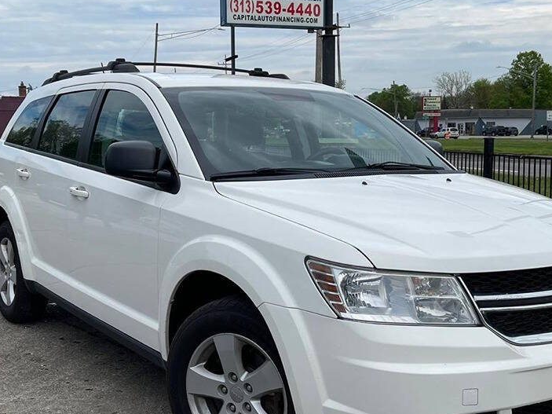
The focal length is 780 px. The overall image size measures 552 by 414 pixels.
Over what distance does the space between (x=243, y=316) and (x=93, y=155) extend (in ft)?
6.03

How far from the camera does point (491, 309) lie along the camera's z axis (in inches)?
107

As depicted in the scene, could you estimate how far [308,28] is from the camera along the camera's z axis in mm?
14887

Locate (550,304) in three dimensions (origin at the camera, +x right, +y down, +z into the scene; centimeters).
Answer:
(98, 35, 279)

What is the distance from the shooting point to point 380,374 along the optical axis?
2.61 meters

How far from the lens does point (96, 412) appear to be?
4042 millimetres

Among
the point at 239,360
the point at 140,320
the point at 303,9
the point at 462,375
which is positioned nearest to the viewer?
the point at 462,375

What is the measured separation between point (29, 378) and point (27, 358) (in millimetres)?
389

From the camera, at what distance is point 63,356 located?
498 cm

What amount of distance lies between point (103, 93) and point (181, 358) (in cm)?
193

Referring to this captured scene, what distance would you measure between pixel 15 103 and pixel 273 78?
59205 millimetres

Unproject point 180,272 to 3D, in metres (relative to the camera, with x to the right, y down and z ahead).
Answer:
(-0.42, 0.29, 3.42)

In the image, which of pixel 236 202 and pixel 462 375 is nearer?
pixel 462 375

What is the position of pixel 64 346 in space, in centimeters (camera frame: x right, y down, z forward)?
(-141, 93, 518)

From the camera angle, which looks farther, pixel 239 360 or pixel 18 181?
pixel 18 181

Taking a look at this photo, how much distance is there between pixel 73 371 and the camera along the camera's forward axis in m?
4.69

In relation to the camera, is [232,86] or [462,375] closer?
[462,375]

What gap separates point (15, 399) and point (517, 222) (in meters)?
2.82

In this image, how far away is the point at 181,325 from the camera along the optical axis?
11.1 feet

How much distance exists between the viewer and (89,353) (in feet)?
16.5

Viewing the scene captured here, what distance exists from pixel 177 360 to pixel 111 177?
120 centimetres

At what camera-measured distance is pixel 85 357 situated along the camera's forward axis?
195 inches

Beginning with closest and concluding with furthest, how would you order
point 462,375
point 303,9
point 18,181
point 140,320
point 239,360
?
point 462,375 < point 239,360 < point 140,320 < point 18,181 < point 303,9
